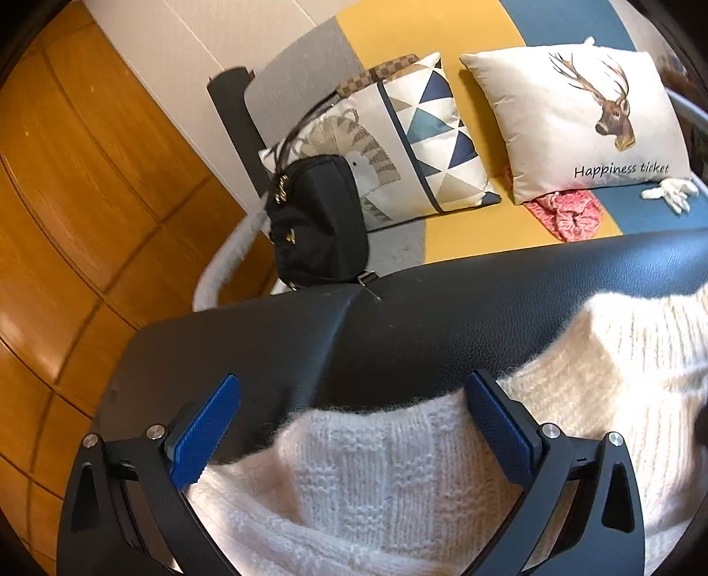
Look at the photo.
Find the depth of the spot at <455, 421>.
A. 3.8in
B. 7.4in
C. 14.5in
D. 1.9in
A

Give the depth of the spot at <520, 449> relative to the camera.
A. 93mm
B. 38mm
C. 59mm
C

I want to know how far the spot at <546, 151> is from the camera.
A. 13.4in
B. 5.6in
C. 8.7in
A

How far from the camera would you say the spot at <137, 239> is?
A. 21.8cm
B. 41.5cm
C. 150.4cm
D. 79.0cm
D

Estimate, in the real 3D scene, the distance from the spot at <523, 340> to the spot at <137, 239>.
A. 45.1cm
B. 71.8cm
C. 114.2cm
C

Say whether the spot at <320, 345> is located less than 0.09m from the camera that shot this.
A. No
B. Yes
A

